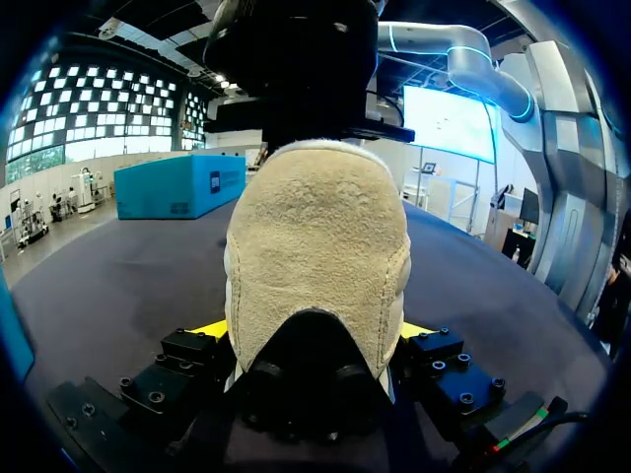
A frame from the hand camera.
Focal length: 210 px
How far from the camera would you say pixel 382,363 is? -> 6.4 cm or so.
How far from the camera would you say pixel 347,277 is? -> 6.6 cm or so.
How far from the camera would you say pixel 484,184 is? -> 241.5 cm or so.
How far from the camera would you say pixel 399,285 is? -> 7.1 cm or so.
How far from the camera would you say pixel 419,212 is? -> 60.2 cm or so.
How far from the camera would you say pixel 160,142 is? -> 446.8 cm or so.
